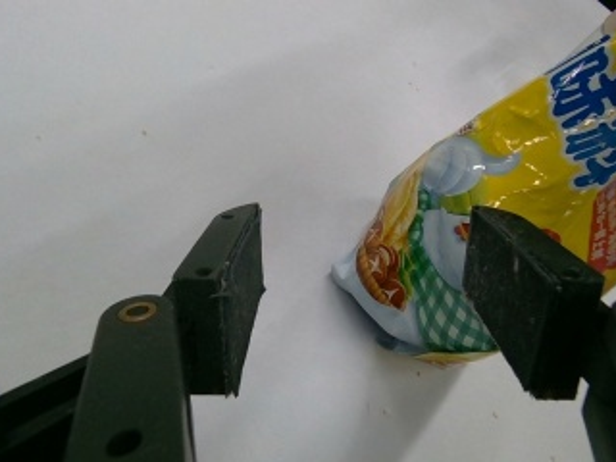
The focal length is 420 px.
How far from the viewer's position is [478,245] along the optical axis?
99mm

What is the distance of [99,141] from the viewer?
0.196 metres

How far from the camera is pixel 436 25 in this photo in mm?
345

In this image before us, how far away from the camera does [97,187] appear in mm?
185

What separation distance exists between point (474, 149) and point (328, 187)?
0.093 meters

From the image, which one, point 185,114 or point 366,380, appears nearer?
point 366,380

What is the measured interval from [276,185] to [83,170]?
8.8 cm

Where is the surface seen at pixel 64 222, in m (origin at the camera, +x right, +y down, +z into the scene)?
(-0.099, -0.004, 0.174)

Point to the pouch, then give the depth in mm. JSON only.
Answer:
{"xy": [534, 174], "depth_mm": 133}

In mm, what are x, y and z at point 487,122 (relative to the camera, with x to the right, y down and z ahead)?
(66, -40, 150)

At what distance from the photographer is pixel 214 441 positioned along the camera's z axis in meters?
0.154

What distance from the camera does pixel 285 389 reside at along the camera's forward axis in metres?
0.172

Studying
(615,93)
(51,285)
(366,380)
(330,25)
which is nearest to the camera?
(615,93)

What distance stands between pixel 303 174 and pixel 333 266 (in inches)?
2.22

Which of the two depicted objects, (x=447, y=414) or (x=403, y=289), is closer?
(x=403, y=289)

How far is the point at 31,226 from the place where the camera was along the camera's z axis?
0.555 ft

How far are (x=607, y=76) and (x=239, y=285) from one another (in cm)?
12.8

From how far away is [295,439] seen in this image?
0.164 m
